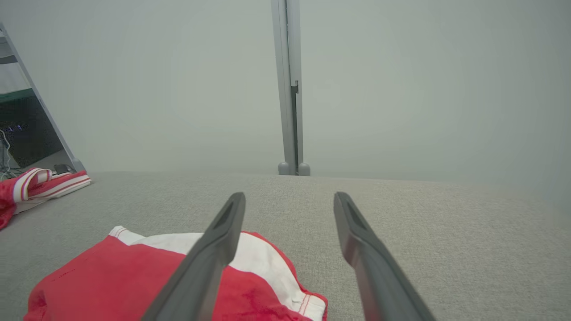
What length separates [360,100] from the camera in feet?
2.035

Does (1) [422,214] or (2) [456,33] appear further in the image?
(2) [456,33]

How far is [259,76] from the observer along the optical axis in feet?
2.126

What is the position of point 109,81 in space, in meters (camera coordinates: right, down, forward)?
(-0.616, -0.339, 0.753)

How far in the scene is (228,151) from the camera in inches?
31.52

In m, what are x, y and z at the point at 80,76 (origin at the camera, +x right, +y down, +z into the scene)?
(-0.737, -0.367, 0.764)

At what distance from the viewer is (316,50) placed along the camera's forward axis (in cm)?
58.3

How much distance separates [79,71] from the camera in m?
0.754

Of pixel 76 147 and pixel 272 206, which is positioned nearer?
pixel 272 206

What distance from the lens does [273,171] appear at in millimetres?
799

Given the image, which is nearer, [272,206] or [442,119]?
[272,206]

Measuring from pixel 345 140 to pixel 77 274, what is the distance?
659 millimetres

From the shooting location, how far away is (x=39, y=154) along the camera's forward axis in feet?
5.679

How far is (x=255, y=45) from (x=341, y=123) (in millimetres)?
330

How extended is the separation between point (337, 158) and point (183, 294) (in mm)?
704

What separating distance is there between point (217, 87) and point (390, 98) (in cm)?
51.4

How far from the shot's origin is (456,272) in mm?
229
